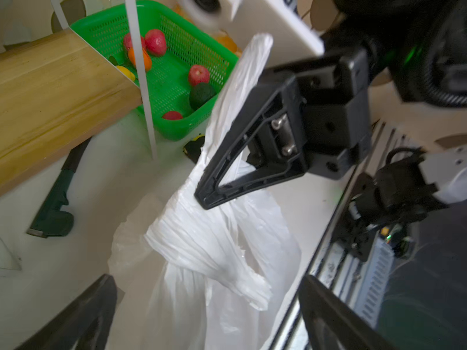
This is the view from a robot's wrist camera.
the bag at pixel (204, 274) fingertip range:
2.9 centimetres
